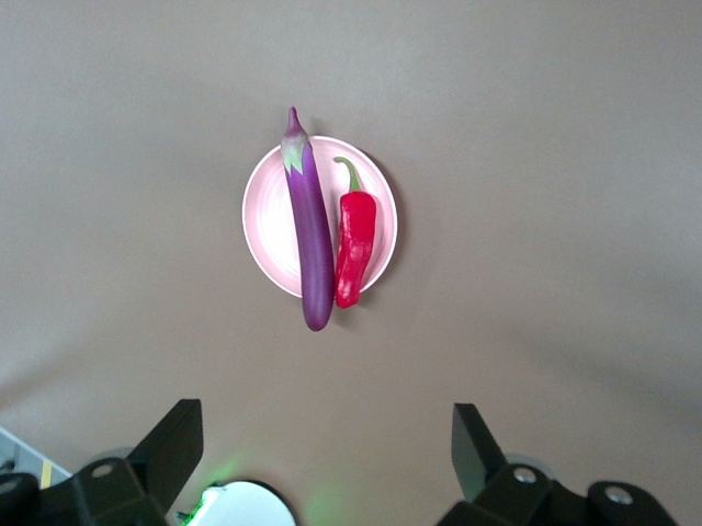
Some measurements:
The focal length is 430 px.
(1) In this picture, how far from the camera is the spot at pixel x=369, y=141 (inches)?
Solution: Depth: 19.3 inches.
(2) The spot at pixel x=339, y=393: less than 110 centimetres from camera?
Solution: Yep.
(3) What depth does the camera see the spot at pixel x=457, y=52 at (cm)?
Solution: I'd say 43.9 centimetres.
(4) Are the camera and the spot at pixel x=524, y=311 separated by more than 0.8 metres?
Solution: Nope.
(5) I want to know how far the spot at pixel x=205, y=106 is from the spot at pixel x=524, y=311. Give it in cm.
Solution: About 46.5 centimetres.
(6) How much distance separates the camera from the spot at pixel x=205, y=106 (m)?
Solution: Close to 0.540 metres.
